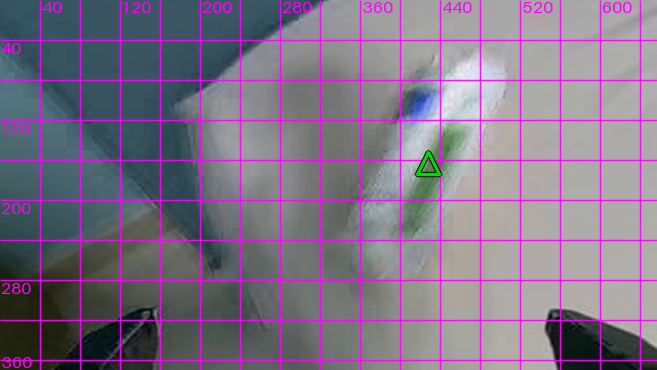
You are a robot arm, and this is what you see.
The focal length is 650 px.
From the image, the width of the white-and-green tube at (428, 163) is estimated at 4.6 centimeters.
